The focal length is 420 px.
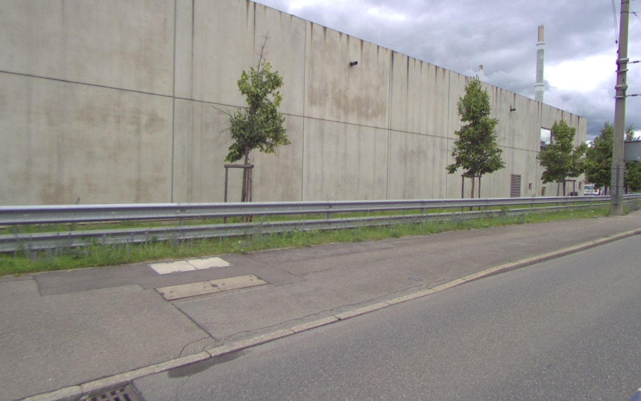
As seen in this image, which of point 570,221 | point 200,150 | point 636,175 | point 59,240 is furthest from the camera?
point 636,175

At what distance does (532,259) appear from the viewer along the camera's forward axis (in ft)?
28.2

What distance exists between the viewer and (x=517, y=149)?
2866 cm

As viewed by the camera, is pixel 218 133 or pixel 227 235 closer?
pixel 227 235

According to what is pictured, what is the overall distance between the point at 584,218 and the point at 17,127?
20460mm

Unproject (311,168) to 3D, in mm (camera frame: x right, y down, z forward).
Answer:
(-345, -1226, 16517)

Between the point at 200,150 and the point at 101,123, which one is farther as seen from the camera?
the point at 200,150

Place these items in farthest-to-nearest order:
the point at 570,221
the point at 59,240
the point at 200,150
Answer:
the point at 570,221
the point at 200,150
the point at 59,240

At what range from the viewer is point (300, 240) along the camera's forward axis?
929cm

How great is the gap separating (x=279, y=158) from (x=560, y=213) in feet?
43.0

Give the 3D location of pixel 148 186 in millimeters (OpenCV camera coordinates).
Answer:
(-5149, -395, 12368)

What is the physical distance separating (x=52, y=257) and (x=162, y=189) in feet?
20.8

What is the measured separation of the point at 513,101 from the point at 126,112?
25.1 metres

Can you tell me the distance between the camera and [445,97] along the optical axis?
74.0 feet

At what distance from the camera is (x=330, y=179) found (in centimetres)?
1722

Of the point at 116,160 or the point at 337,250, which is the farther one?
the point at 116,160

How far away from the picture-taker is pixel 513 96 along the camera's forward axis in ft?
91.9

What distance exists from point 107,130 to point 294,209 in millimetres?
5862

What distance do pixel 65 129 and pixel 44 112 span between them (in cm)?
60

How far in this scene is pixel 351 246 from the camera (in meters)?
9.15

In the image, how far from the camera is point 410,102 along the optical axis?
20.5 meters

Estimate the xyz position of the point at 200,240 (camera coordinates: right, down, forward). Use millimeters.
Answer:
(-2437, 787, 8475)

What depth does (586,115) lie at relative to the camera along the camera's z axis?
37.9 m
